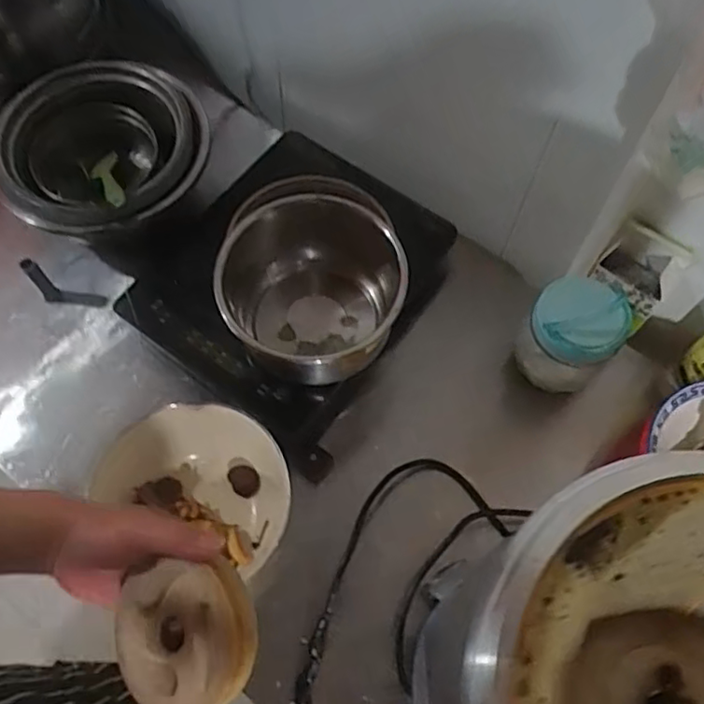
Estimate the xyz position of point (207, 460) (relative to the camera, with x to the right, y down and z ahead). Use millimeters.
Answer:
(-160, 120, 701)

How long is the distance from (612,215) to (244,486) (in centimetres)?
49.7

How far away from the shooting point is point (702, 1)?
462 millimetres

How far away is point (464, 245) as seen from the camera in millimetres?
814

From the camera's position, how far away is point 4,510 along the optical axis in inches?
16.32

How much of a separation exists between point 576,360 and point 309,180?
1.255ft

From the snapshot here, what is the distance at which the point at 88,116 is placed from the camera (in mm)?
820

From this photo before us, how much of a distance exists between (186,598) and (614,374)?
2.037 ft

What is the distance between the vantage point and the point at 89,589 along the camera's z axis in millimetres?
428

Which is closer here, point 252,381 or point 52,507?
point 52,507

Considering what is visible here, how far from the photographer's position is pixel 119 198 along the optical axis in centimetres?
67.1

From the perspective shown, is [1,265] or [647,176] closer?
[647,176]

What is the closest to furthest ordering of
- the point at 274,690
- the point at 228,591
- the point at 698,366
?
1. the point at 228,591
2. the point at 274,690
3. the point at 698,366

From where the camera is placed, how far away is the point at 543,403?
2.757 ft

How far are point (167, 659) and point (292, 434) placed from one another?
1.044ft

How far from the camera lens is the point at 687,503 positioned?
0.308m

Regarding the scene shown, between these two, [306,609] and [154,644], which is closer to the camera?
[154,644]

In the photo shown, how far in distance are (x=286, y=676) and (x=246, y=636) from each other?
0.296 m

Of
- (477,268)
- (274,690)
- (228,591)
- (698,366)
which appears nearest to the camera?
(228,591)

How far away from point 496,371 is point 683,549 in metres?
0.510

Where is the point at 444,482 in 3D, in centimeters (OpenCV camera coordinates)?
(10.5, 14.8, 71.8)

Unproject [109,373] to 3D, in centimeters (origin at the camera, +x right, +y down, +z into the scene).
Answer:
(-29.4, 2.5, 76.8)

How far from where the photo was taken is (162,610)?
40.1cm
